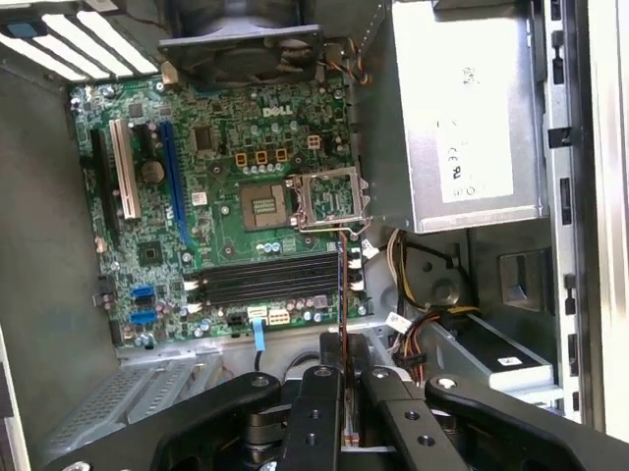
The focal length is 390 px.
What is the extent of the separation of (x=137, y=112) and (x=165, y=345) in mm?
222

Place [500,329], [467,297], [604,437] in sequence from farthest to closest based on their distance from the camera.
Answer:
[467,297] → [500,329] → [604,437]

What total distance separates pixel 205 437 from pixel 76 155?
343 millimetres

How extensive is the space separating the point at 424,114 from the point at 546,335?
0.525ft

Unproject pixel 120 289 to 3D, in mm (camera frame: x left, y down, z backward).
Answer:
(183, 47, -363)

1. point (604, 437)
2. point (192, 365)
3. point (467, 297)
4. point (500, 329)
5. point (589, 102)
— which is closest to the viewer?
point (604, 437)

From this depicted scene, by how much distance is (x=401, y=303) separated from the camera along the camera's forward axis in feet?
1.23

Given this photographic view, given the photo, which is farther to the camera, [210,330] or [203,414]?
[210,330]

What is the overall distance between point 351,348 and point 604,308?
16.7 centimetres

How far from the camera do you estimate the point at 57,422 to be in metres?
0.28

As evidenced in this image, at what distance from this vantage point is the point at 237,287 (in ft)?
1.19

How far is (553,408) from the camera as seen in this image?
0.783 ft

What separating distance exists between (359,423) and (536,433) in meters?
0.05

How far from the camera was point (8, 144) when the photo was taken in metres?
0.27

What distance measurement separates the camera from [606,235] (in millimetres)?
215

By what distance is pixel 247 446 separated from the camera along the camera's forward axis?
105mm

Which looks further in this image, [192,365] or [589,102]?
[192,365]

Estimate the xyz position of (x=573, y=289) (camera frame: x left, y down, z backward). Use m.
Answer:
(-0.152, 0.029, -0.226)

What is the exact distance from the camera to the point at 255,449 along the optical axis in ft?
0.34

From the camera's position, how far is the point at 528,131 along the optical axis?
0.734ft

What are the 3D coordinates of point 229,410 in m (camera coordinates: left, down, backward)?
(0.022, 0.043, -0.098)

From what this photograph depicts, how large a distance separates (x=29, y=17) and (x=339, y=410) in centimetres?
26.1
